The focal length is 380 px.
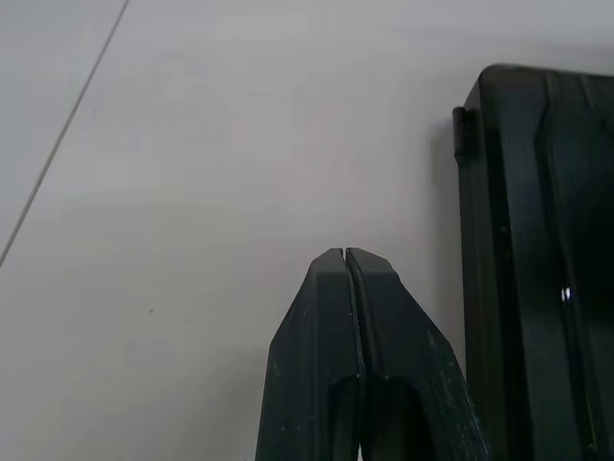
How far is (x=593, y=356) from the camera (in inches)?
4.08

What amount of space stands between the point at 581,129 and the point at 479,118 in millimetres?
38

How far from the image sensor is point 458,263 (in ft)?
0.488

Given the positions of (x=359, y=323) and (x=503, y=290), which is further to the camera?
(x=503, y=290)

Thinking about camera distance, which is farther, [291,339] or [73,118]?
[73,118]

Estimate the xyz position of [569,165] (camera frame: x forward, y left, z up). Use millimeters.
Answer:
(136, -95, 24)

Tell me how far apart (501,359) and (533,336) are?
1.1cm

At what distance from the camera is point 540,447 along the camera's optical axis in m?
0.094

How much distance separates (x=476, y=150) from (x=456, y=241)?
37mm

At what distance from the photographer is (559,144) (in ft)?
0.460

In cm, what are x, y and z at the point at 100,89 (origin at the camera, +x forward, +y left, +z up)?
(19.6, 10.8, 7.4)

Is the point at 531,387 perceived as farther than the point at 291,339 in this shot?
Yes

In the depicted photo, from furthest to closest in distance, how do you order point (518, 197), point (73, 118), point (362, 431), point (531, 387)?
1. point (73, 118)
2. point (518, 197)
3. point (531, 387)
4. point (362, 431)

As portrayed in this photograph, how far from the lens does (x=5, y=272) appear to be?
15.4 cm

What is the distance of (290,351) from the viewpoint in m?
0.062

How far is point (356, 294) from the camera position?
70 millimetres

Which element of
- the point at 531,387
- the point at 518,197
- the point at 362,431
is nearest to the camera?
the point at 362,431

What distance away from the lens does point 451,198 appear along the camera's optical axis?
0.537ft

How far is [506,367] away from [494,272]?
0.097ft

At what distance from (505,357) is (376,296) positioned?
0.210 ft

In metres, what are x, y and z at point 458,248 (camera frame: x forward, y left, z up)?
(0.152, -0.061, -0.007)

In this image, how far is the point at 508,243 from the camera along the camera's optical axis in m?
0.122
